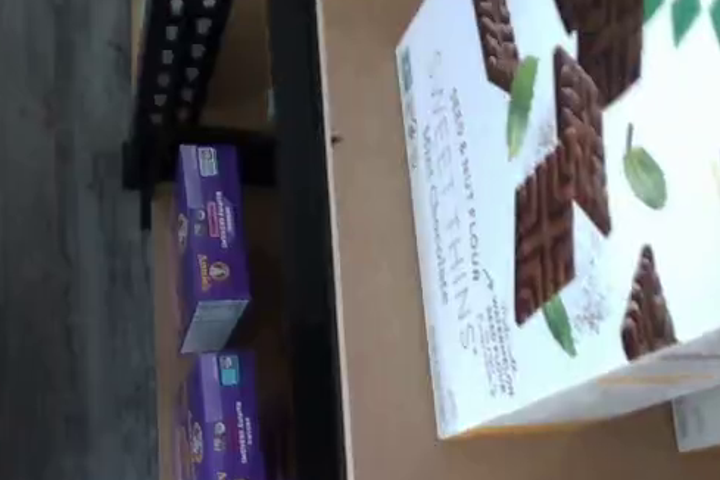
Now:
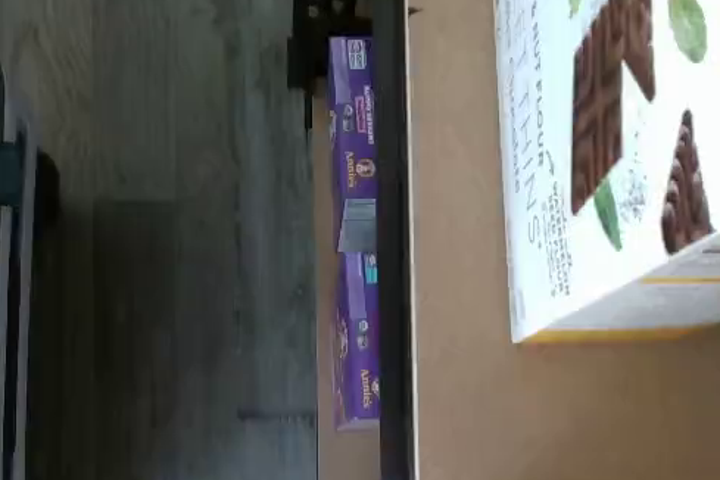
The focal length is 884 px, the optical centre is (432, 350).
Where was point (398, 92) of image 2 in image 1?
[317, 210]
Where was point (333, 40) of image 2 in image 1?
[183, 147]
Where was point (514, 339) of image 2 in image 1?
[442, 435]
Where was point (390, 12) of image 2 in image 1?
[305, 138]
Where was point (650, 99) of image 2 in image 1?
[605, 234]
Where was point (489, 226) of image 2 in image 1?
[413, 332]
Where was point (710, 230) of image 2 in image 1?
[674, 341]
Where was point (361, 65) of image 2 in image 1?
[213, 172]
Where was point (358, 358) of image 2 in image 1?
[214, 461]
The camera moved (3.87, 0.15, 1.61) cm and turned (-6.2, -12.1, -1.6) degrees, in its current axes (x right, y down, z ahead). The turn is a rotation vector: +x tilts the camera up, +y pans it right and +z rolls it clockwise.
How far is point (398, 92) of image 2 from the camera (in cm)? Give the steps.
Match in image 1: (317, 210)
Lens distortion: small
With the camera's turn undone = (317, 210) rotated by (6.2, 12.1, 1.6) degrees = (510, 110)
Disparity in x = 510 - 398 = 112 px
Pixels from centre = 510 - 432 = 78 px
Depth = (focal length * move right - pixels from centre * move ahead) / disparity = (884 * 3.87 - 78 * 1.61) / 112 = (3421.08 - 125.58) / 112 = 3295.5 / 112 = 29.4 cm
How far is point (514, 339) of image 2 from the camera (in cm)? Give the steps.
Match in image 1: (442, 435)
Lens distortion: small
With the camera's turn undone = (442, 435) rotated by (6.2, 12.1, 1.6) degrees = (631, 343)
Disparity in x = 631 - 514 = 117 px
Pixels from centre = 631 - 432 = 199 px
Depth = (focal length * move right - pixels from centre * move ahead) / disparity = (884 * 3.87 - 199 * 1.61) / 117 = (3421.08 - 320.39) / 117 = 3100.69 / 117 = 26.5 cm
